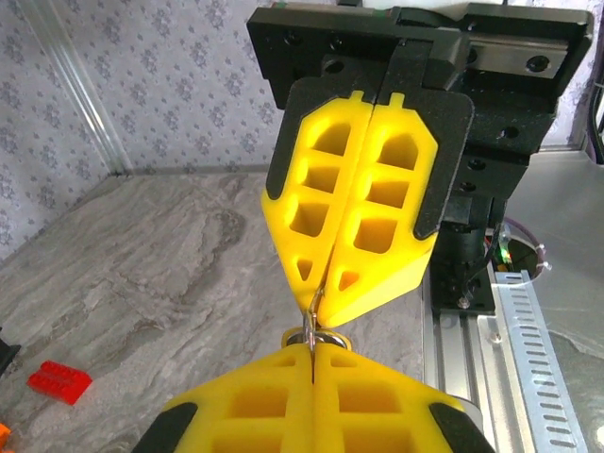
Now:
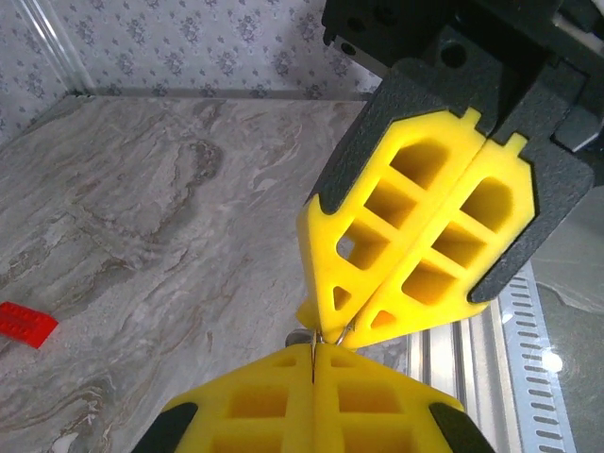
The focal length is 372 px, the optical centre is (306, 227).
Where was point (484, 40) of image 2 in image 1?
moved
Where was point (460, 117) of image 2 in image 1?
moved
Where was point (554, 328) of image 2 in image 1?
[572, 376]
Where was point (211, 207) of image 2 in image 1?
[235, 269]
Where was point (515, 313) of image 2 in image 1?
[530, 362]
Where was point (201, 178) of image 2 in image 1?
[226, 244]
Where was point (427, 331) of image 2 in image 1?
[443, 381]
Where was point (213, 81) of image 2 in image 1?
[237, 158]
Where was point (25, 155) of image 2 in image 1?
[70, 229]
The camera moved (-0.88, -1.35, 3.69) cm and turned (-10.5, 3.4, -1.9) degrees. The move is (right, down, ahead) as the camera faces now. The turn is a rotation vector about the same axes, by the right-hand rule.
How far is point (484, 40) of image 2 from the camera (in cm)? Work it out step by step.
In image 1: it moved, so can't triangulate
Depth by eye ~ 8.2 cm
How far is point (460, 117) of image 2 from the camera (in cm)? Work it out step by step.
In image 1: it moved, so can't triangulate
Depth by eye ~ 7.9 cm
